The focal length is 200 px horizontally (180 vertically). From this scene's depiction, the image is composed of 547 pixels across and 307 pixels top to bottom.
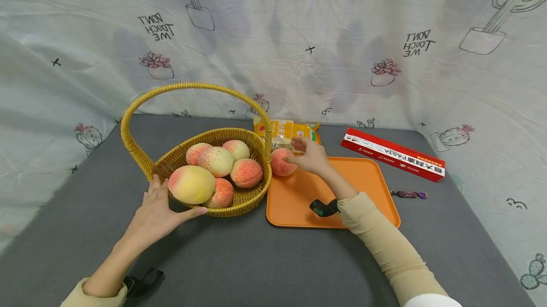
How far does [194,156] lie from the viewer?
0.462 meters

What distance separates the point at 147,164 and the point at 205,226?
18.4 centimetres

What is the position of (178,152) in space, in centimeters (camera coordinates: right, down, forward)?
(-23.5, -0.3, 48.1)

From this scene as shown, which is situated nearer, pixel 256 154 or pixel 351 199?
pixel 351 199

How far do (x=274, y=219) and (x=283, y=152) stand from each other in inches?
6.83

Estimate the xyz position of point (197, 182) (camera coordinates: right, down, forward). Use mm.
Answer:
(-138, 56, 347)

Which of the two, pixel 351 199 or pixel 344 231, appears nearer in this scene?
pixel 351 199

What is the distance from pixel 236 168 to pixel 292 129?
24.5 centimetres

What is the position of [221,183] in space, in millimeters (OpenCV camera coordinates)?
(-114, 69, 416)

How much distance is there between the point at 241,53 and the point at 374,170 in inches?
19.25

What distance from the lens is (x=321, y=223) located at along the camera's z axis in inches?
17.56

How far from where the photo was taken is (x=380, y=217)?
337 millimetres

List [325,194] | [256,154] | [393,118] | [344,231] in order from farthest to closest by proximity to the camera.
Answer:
[393,118] → [256,154] → [325,194] → [344,231]

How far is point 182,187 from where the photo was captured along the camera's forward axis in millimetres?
344

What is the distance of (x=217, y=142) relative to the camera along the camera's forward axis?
54.4cm

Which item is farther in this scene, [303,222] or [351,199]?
[303,222]

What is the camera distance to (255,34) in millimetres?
468

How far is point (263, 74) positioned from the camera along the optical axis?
55.0cm

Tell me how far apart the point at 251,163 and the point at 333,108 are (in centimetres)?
35.5

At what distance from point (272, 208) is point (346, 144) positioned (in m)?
0.313

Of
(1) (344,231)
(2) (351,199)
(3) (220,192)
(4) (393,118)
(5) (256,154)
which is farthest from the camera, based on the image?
(4) (393,118)

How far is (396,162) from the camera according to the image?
0.560m

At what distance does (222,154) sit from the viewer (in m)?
0.426
